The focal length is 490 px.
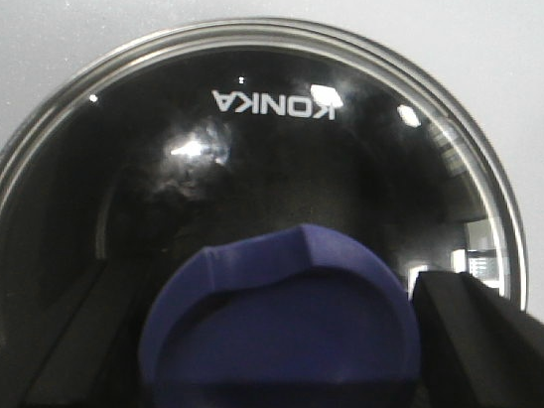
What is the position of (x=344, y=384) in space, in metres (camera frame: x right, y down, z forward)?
(0.015, 0.038, 0.105)

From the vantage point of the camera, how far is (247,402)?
10.3 centimetres

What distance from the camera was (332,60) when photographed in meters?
0.141

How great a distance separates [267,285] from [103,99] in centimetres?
7.8

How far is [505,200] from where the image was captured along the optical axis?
153 millimetres

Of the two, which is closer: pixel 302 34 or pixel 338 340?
pixel 338 340

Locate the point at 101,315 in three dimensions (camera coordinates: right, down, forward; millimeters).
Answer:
(-31, 20, 90)

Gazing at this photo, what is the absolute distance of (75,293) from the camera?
3.75 inches

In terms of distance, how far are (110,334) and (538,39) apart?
24.5cm

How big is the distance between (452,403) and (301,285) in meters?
0.035

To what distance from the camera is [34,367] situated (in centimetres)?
7.7

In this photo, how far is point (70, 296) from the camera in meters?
0.094

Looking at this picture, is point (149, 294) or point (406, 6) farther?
point (406, 6)

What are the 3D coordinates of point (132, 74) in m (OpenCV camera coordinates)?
(-0.040, -0.037, 0.140)

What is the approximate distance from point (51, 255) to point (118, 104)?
0.162ft

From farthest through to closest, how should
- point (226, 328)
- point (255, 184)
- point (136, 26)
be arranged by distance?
point (136, 26)
point (255, 184)
point (226, 328)

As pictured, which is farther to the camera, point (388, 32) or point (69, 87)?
point (388, 32)

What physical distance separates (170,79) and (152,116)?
0.012 metres

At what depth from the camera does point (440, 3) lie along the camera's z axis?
234 millimetres

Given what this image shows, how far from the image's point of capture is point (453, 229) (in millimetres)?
152

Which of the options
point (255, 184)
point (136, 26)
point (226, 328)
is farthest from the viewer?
point (136, 26)

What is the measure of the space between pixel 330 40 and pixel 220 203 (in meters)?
0.058

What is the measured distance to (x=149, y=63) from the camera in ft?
0.459
